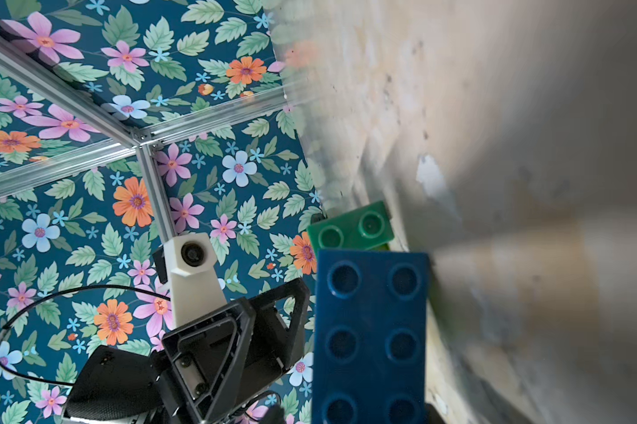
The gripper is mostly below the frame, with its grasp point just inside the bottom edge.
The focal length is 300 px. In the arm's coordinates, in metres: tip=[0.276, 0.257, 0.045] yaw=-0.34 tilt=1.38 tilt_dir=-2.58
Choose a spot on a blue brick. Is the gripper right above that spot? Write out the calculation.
Blue brick: pixel (367, 359)
Where the gripper would land: (457, 380)
Gap right in the picture ≈ -0.017 m
Gap up in the picture ≈ 0.022 m
Picture right, in the arm's axes = (cos(yaw), sin(yaw)) = (cos(-0.34), sin(-0.34)) = (0.943, -0.333)
Picture up, in the arm's axes = (-sin(yaw), cos(yaw)) = (0.333, 0.943)
Move = gap right · picture right + gap up · picture up = -0.017 · (0.943, -0.333) + 0.022 · (0.333, 0.943) = (-0.009, 0.026) m
Target = tip + move = (0.276, 0.257) + (-0.009, 0.026) = (0.267, 0.283) m
Distance to move = √((-0.009)² + 0.026²) = 0.028 m
Lined up (within 0.02 m)? 0.028 ≥ 0.02, so no
